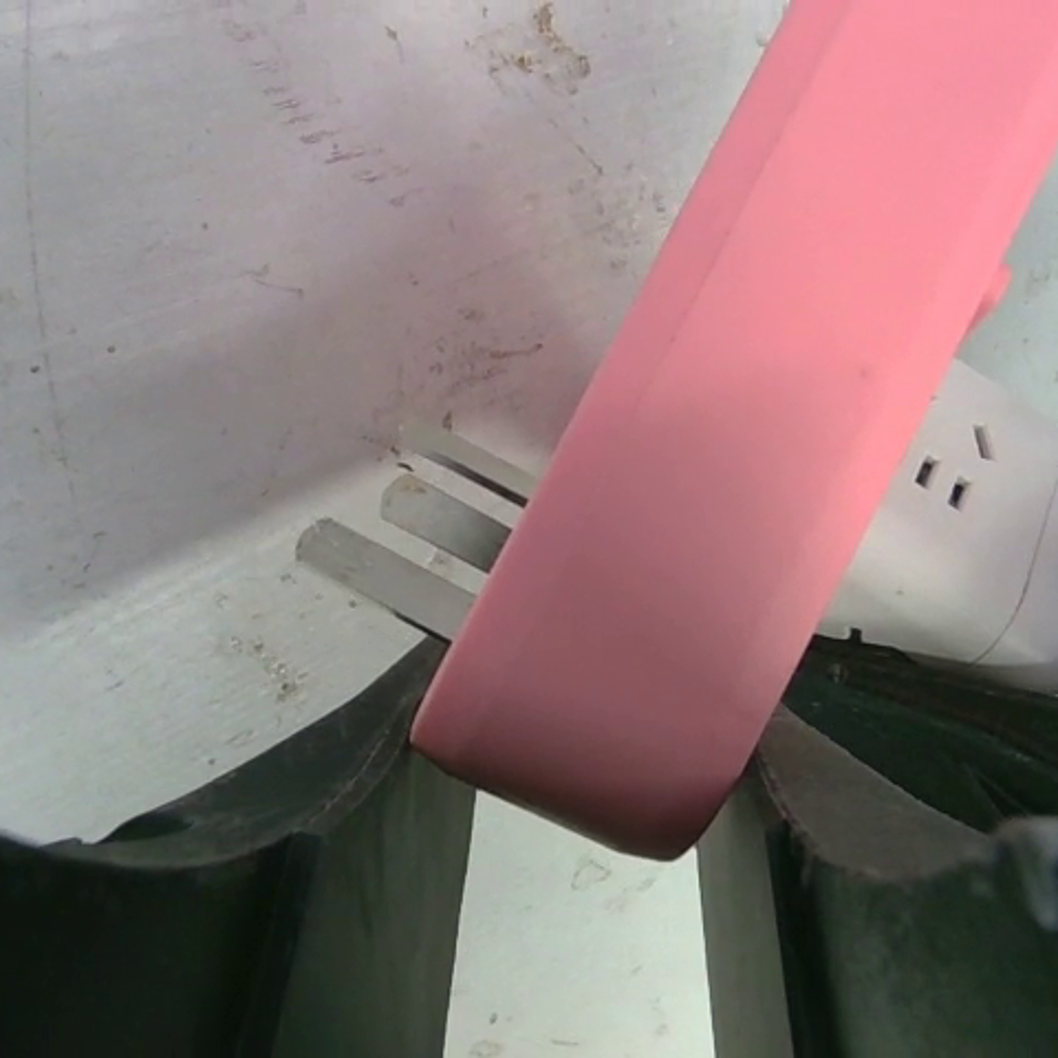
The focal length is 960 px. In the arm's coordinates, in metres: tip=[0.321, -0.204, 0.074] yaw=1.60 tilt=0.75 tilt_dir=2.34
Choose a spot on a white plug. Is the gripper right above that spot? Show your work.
White plug: pixel (970, 589)
Going straight down, the gripper lands at: (417, 516)
Error right in the image ≈ 0.051 m
Error up in the image ≈ 0.009 m, ignoring height (the point only appears below the landing spot because of the viewpoint)
Image right, in the arm's axes = (cos(yaw), sin(yaw)) = (cos(1.60), sin(1.60)) = (-0.029, 1.000)
Image up, in the arm's axes = (-sin(yaw), cos(yaw)) = (-1.000, -0.029)
Move = error right * image right + error up * image up = 0.051 * (-0.029, 1.000) + 0.009 * (-1.000, -0.029) = (-0.010, 0.051) m
New position = tip + move = (0.321, -0.204) + (-0.010, 0.051) = (0.311, -0.153) m
Length of the move = sqrt((-0.010)^2 + 0.051^2) = 0.052 m
Lined up (within 0.02 m)? 0.052 >= 0.02, so no
